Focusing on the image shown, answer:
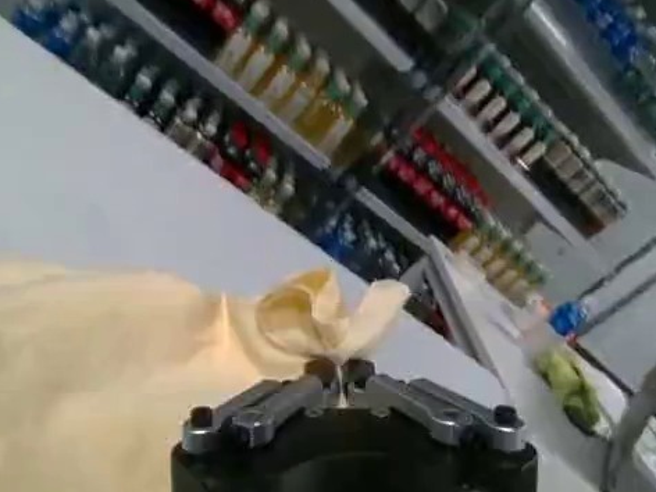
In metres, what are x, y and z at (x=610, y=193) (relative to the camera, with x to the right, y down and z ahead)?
(0.971, -0.179, 1.606)

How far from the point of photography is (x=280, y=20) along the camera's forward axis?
1.266m

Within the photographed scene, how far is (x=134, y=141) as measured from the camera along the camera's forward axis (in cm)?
49.4

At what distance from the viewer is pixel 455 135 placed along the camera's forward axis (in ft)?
5.492

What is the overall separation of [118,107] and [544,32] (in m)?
1.296

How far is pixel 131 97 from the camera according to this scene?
1229mm

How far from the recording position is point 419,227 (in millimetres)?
1539

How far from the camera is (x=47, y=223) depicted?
0.325 meters

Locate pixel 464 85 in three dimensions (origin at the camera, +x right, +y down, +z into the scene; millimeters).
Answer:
(403, -474, 1376)

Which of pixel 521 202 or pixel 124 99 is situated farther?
pixel 521 202

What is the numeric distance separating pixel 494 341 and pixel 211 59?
994mm

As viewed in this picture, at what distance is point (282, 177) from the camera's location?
1482mm

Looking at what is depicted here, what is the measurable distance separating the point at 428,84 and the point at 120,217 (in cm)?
100.4

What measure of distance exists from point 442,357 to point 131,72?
1.088 m

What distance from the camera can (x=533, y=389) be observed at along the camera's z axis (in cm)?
97.2

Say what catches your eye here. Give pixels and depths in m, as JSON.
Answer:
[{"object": "clothes", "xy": [74, 382], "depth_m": 0.248}]

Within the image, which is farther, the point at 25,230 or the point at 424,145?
the point at 424,145

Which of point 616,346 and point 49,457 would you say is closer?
point 49,457
